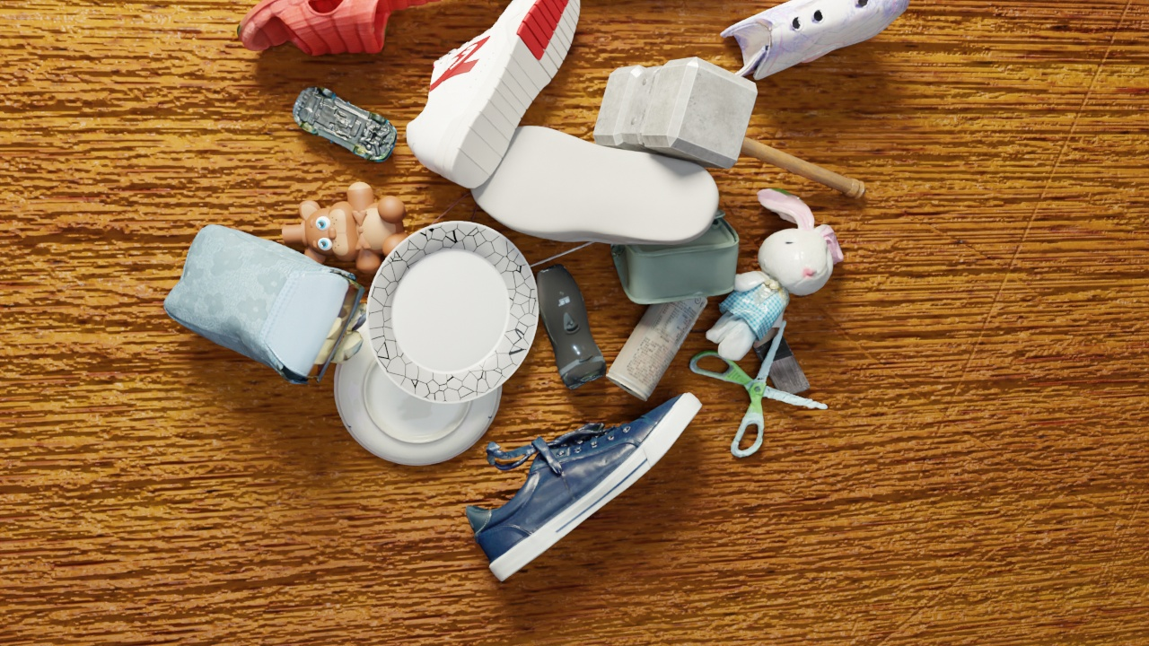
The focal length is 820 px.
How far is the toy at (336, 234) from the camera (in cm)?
84.4
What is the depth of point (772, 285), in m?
0.842
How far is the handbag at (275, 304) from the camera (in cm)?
81.8
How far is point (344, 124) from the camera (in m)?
0.827
